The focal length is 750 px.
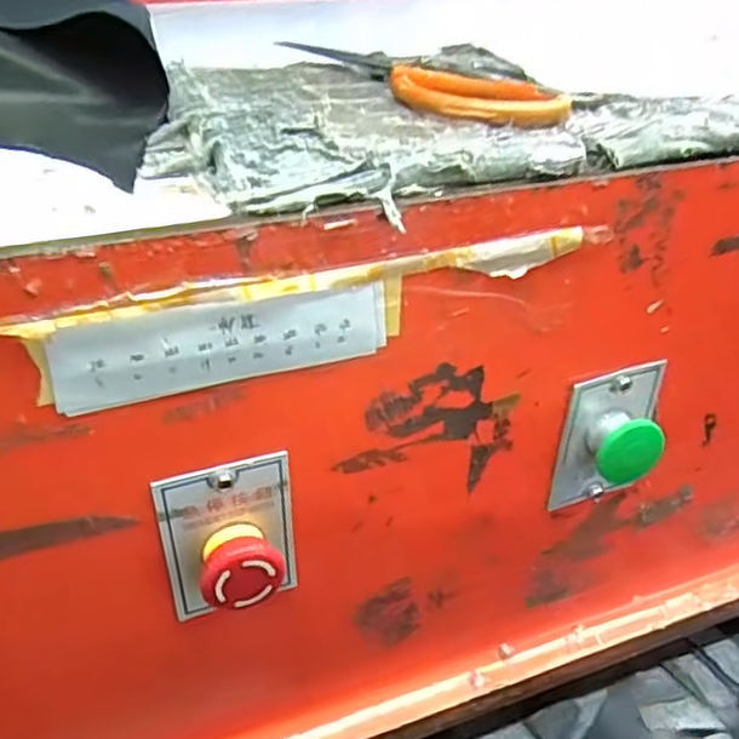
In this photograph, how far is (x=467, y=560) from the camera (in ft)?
1.421

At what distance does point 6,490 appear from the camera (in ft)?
0.977

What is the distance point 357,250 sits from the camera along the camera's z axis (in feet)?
0.968

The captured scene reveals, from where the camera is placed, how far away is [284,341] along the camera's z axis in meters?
0.304

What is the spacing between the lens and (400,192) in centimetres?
29.7

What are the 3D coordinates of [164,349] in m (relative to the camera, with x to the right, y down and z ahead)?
(-0.078, -0.008, 0.287)

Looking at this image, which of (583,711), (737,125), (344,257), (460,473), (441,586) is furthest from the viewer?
(583,711)

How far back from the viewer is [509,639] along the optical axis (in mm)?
498

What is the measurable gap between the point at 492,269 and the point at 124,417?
0.166m

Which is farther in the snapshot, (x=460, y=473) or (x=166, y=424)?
(x=460, y=473)

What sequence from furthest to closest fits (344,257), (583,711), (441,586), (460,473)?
1. (583,711)
2. (441,586)
3. (460,473)
4. (344,257)

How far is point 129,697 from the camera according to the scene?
415 millimetres

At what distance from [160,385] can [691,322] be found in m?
0.270

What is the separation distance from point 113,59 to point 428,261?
27.7 cm

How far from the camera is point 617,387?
1.305ft

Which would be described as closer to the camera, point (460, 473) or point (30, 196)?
point (30, 196)

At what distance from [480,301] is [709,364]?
167mm

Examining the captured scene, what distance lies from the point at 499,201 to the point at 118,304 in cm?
15.6

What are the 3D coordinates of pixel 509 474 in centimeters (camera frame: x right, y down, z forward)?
(7.6, 5.7, 40.8)

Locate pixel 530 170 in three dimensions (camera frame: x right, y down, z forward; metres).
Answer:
(0.066, -0.082, 0.311)

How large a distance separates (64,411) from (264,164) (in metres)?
0.122

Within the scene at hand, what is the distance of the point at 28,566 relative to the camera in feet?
1.077

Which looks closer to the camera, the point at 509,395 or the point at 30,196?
the point at 30,196
